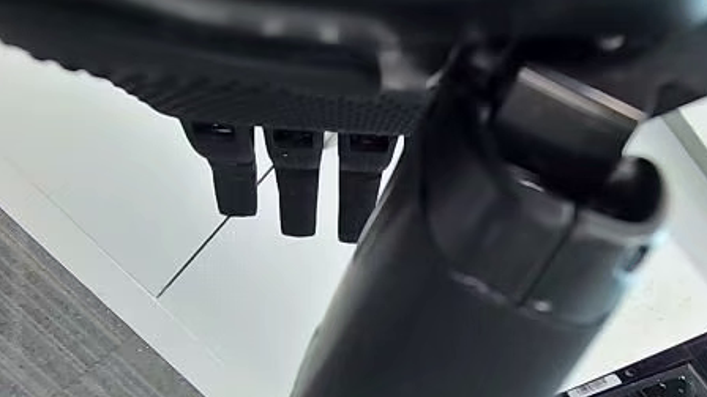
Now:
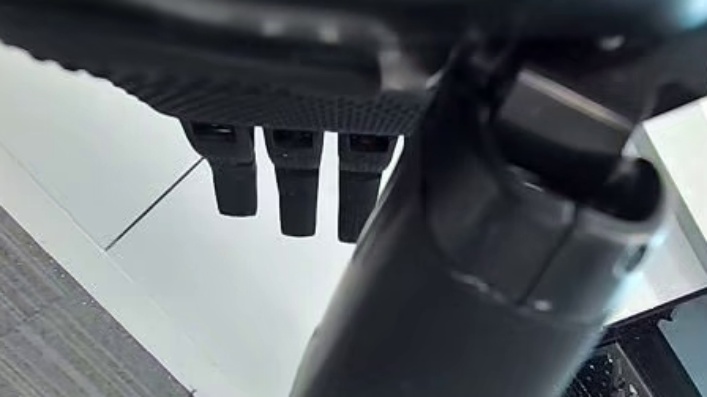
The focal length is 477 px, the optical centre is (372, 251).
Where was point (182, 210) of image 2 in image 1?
[226, 252]
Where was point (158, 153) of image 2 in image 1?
[198, 201]
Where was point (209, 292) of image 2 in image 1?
[255, 331]
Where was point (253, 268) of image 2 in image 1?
[296, 305]
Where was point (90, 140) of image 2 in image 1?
[136, 194]
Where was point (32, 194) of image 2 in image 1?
[87, 249]
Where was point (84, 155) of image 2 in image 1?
[131, 208]
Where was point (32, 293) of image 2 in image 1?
[91, 344]
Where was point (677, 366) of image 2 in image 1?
out of view
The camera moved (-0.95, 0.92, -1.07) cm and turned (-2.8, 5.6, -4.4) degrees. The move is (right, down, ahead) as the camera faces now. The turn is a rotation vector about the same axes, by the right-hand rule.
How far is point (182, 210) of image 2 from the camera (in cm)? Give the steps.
Match in image 1: (226, 252)
Lens distortion: small
With the camera's turn undone = (226, 252) rotated by (2.8, -5.6, 4.4) degrees = (174, 215)
Disparity in x = 174 - 182 = -8 px, too small to triangulate
Depth ≈ 64.8 cm
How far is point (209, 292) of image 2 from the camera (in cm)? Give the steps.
Match in image 1: (255, 331)
Lens distortion: small
With the camera's turn undone = (255, 331) rotated by (2.8, -5.6, 4.4) degrees = (200, 298)
Disparity in x = 200 - 209 = -9 px, too small to triangulate
Depth ≈ 70.7 cm
